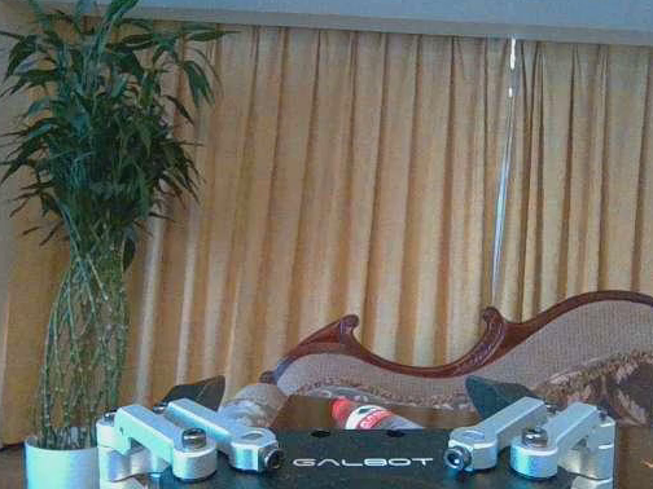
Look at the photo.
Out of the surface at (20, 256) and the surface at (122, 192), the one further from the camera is the surface at (20, 256).
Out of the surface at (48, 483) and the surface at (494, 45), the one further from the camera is the surface at (494, 45).
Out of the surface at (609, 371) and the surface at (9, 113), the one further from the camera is the surface at (9, 113).
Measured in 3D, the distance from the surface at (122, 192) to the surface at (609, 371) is 1.86 m.
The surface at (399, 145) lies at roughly 2.61 m from the camera.
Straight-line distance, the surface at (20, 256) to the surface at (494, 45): 2.66 m.
